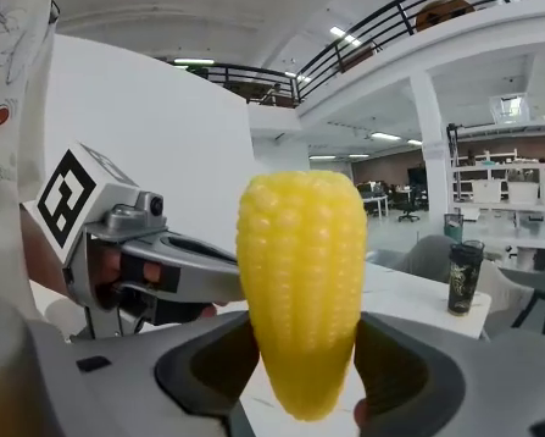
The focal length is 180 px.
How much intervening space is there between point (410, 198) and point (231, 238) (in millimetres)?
5595

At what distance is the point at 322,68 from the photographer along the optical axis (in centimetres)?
310.7

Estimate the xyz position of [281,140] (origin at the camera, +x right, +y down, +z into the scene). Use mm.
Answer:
(184, -2014, 4602)

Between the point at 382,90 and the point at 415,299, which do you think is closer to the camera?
the point at 415,299

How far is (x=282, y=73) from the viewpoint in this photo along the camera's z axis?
332.3 cm

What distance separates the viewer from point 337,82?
2390 millimetres

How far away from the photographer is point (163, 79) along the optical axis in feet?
3.69

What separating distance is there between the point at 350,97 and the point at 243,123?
1929 millimetres

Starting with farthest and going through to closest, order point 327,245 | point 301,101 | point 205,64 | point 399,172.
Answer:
point 399,172, point 301,101, point 205,64, point 327,245

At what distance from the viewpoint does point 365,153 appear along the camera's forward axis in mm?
5034

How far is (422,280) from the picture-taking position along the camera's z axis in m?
0.52

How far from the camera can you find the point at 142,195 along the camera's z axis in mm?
159

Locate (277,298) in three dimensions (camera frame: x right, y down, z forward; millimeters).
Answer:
(1, 31, 68)

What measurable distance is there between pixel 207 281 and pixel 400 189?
6345 mm

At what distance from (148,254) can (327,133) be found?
196.63 inches

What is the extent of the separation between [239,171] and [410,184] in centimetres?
589.8

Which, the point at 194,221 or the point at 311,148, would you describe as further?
the point at 311,148

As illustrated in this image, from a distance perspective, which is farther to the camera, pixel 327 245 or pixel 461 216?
pixel 461 216

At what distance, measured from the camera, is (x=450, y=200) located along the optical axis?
1506mm

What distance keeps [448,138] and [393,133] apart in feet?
11.27

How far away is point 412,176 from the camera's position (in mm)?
4825

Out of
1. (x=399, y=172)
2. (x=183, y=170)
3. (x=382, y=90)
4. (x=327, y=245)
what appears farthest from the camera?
(x=399, y=172)

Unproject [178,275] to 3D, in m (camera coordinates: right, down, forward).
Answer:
(-0.068, 0.039, 0.124)
